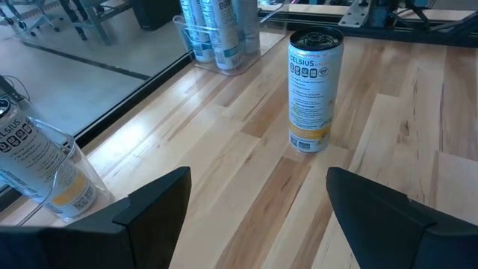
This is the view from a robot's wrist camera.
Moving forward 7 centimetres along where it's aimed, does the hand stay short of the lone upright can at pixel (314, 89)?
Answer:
Yep.
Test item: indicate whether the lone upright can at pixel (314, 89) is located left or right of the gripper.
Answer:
I'm going with right.
